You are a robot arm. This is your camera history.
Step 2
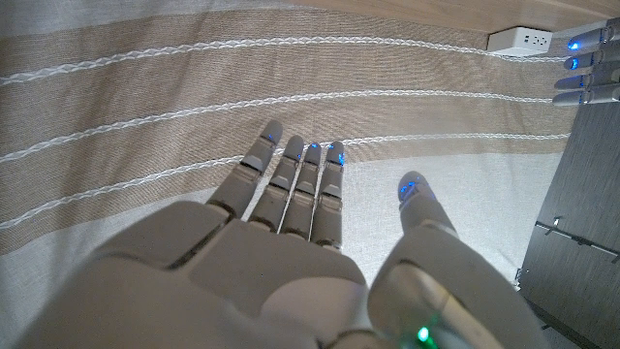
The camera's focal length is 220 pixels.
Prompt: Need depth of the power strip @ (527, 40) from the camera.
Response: 557 mm or so.

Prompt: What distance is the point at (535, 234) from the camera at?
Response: It's roughly 1513 mm from the lens.

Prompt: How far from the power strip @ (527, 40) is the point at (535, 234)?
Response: Straight line: 1536 mm.

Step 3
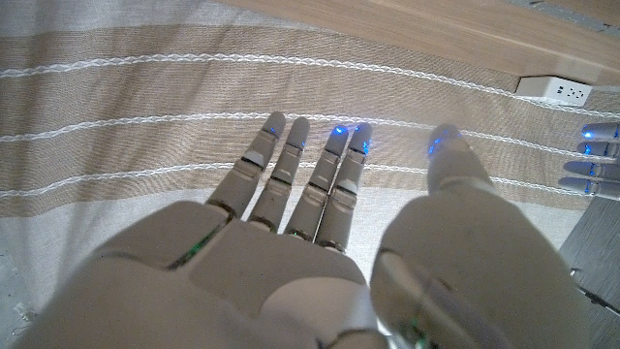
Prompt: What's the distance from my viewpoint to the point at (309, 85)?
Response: Roughly 476 mm from the viewpoint.

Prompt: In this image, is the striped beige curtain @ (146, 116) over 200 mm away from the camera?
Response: yes

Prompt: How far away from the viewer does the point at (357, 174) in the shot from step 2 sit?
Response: 573 mm or so.

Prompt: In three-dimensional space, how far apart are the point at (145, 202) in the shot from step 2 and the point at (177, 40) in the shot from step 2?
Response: Around 311 mm.

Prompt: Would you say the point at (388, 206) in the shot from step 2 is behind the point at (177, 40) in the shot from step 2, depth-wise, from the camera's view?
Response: yes

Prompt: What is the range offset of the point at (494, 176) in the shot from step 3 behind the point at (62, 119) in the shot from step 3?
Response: The gap is 187 mm.

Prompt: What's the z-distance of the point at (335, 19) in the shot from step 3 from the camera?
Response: Roughly 386 mm from the viewpoint.

